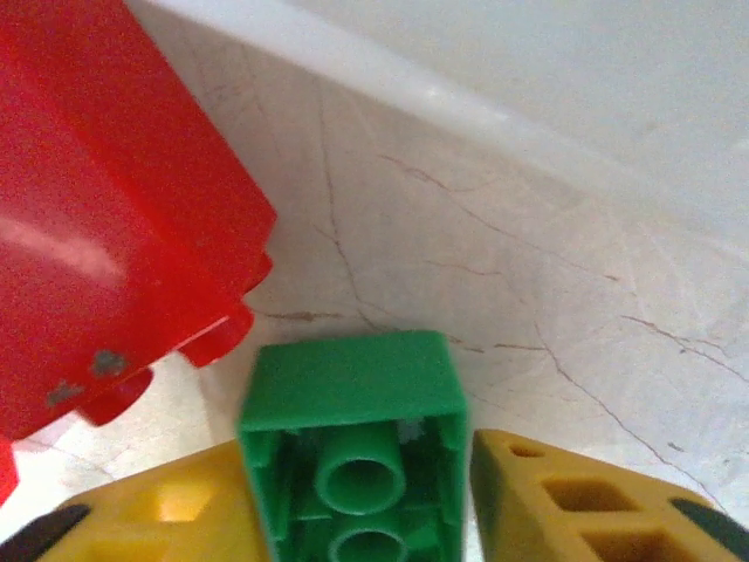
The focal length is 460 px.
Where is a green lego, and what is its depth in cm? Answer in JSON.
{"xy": [386, 504], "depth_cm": 7.1}
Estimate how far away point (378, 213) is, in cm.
7.3
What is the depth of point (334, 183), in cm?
7.1
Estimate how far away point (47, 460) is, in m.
0.093
